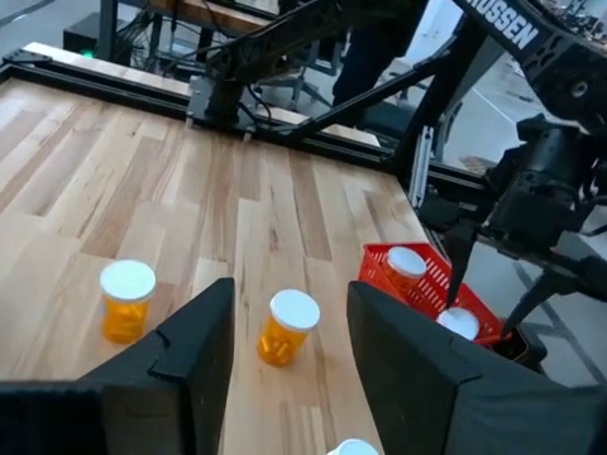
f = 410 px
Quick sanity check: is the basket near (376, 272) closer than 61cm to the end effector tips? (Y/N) Y
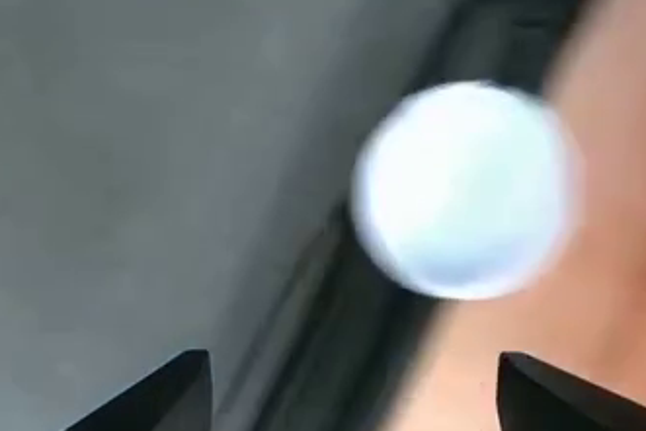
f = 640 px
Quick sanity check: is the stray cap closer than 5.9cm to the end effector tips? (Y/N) Y
